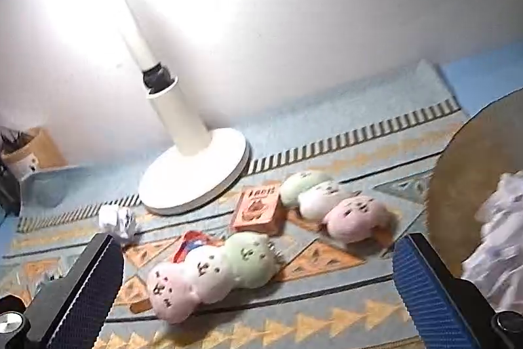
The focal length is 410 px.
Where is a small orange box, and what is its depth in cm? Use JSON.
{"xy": [259, 211], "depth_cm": 37.7}
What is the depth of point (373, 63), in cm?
51.1
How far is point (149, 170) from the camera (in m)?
0.55
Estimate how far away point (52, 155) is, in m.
0.62
